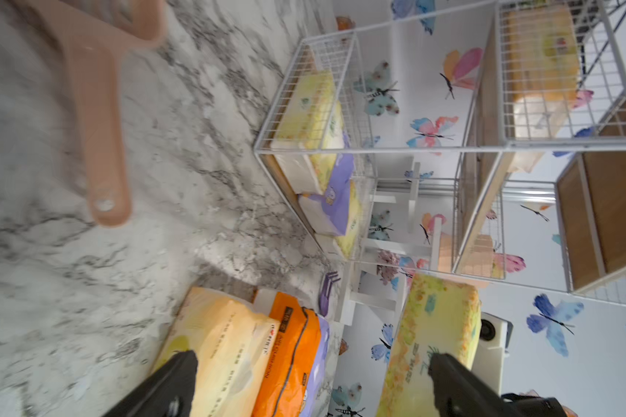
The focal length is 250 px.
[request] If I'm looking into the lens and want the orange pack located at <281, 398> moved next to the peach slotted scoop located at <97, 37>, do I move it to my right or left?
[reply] right
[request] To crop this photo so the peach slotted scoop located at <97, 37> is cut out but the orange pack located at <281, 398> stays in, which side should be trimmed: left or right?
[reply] left
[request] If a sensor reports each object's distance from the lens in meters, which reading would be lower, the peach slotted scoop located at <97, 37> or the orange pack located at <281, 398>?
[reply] the peach slotted scoop
